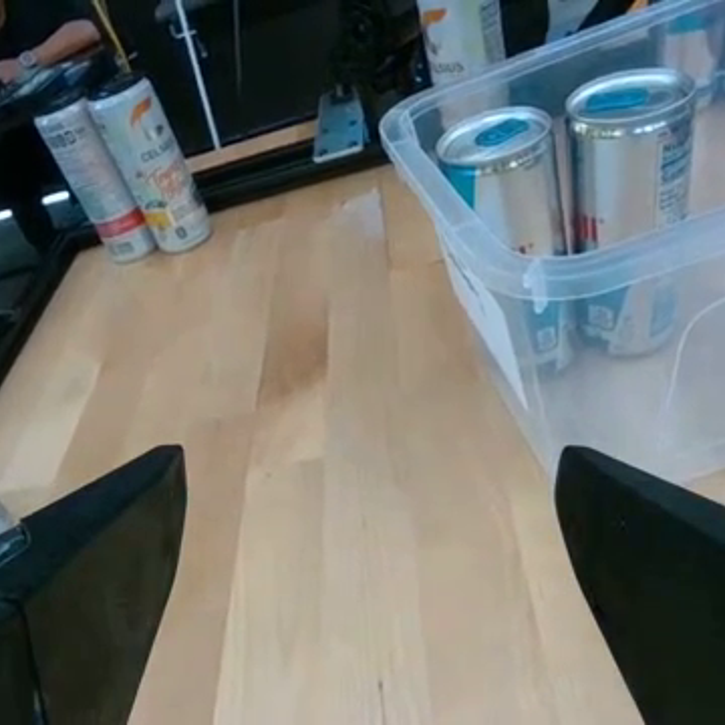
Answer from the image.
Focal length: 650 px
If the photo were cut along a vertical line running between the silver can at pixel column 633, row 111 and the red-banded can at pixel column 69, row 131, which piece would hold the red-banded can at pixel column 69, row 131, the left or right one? Left.
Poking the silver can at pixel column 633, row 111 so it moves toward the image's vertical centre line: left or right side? Right.
